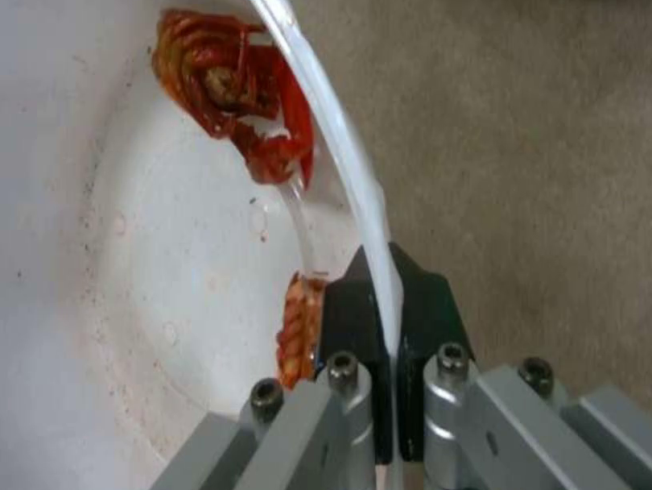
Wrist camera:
I want to know how far the spot at pixel <623, 188> is from the camera. Reply in plain English. -> The camera is 565 millimetres from the spot at pixel <623, 188>.
For this image, determine the depth of the spot at pixel <476, 172>. Reply in plain English. -> Roughly 661 millimetres from the viewpoint.
Depth of the spot at pixel <530, 137> from the viewer? Reply in plain English. -> Somewhere near 618 millimetres.
what's the real distance the spot at pixel <505, 132> to the spot at pixel <530, 137>
Reply in plain English. -> Straight line: 39 millimetres.
Let me know the depth of the spot at pixel <505, 132>. Reply in plain English. -> About 635 millimetres from the camera.
